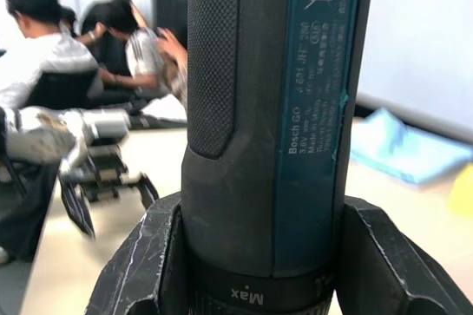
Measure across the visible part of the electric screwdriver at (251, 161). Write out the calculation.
Real size ≈ 3.4 cm
Edges: (184, 159), (346, 164)
Size in the image = √((346 - 184)² + (164 - 159)²) = 162 px
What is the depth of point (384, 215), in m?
0.073
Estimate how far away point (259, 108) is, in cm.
6.1
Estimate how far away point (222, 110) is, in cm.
6.4
